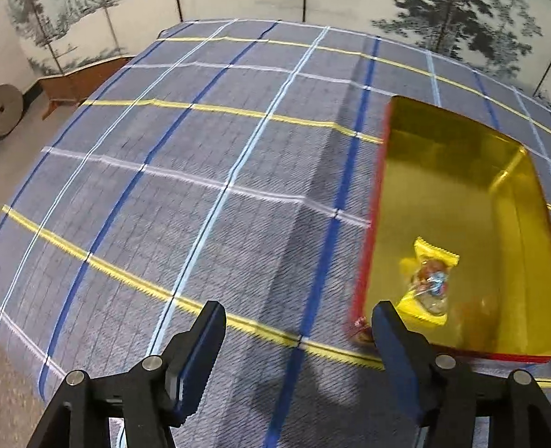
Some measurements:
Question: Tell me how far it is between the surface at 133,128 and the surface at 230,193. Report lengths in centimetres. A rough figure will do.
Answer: Around 18cm.

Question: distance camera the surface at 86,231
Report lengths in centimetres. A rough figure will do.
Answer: Around 24cm.

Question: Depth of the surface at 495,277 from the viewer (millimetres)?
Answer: Around 196mm.

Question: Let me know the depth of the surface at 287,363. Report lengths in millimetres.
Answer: Around 176mm.

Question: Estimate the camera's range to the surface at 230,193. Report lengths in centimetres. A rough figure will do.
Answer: Around 25cm.

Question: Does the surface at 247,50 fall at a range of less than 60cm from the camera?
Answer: Yes.

